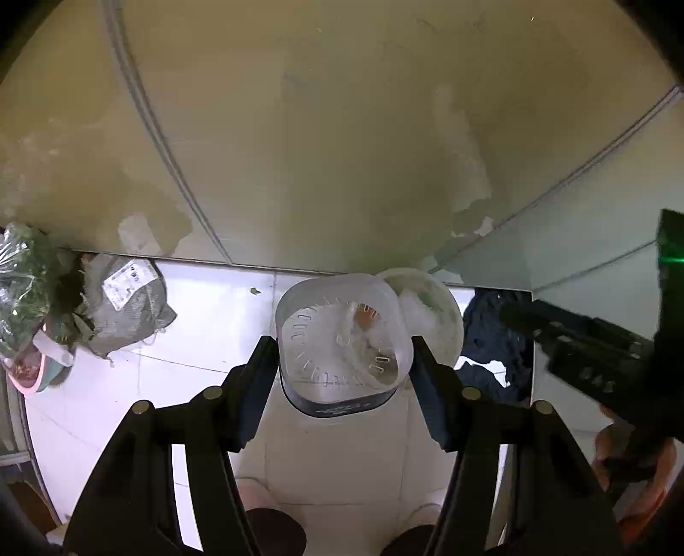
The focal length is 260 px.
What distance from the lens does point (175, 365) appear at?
1.336 feet

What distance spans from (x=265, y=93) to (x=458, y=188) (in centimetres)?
19.6

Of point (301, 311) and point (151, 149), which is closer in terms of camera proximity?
point (301, 311)

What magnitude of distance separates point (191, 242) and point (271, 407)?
314 mm

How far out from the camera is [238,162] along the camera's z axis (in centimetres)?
21.2

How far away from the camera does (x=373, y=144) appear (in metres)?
0.189

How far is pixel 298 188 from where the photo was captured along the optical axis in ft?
0.837

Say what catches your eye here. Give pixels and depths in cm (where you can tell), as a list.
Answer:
- pink-rimmed bowl (34, 372)
- label (124, 297): 37.4 cm
- rounded-square bin (342, 342)

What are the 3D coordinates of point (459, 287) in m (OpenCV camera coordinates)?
(0.264, 0.025, 0.552)

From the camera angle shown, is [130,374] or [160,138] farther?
[130,374]

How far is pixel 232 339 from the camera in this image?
448 mm

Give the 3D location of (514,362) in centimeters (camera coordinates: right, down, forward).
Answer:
(42.0, 20.9, 51.7)

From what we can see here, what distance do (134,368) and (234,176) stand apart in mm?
448

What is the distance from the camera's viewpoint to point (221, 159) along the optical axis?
0.205 m

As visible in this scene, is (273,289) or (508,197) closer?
(508,197)

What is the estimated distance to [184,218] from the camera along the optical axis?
310mm

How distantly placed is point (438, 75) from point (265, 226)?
0.914ft

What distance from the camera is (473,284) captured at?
52.8 cm
